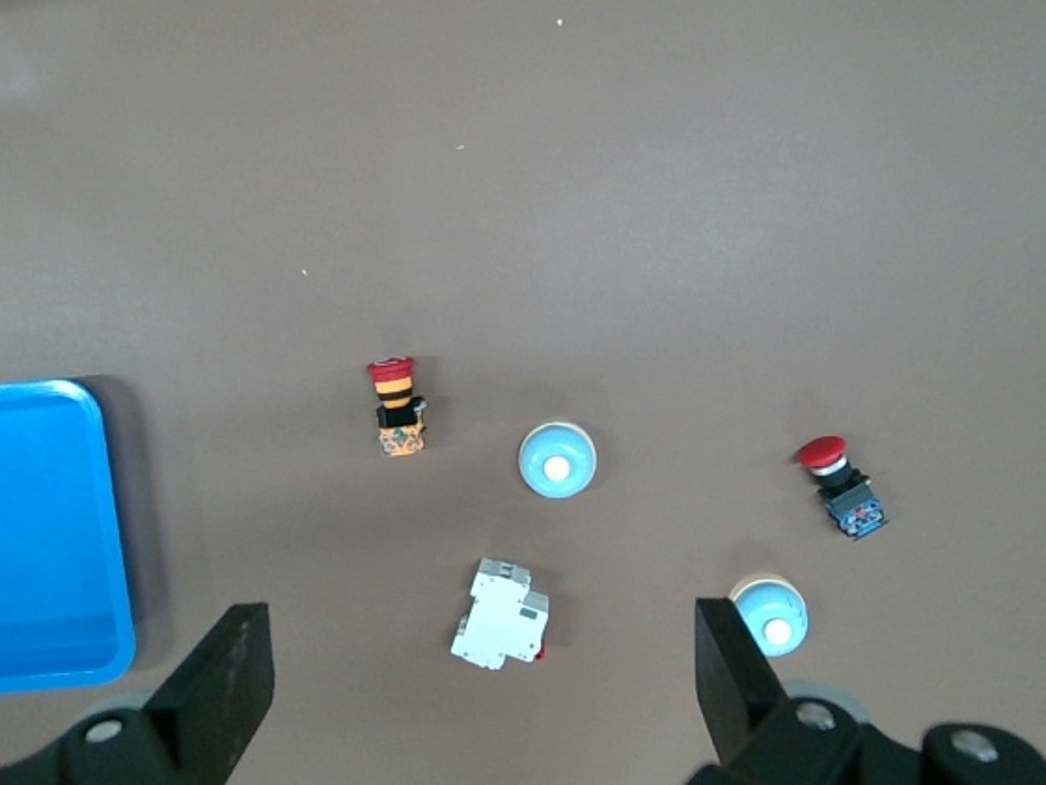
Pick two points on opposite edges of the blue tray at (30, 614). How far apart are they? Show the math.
Physical span ≈ 26.3 cm
Opposite edges: (7, 384), (33, 689)
Apparent span = √((33 − 7)² + (689 − 384)²) = 306 px
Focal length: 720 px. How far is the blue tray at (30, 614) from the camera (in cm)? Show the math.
Depth = focal length × physical span / apparent span = 720 × 26.3 / 306 = 61.9 cm
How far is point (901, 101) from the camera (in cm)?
57.1
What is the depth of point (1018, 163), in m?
0.57
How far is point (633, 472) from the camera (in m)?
0.61
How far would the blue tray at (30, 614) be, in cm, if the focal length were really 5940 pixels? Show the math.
Depth = focal length × physical span / apparent span = 5940 × 26.3 / 306 = 510.5 cm
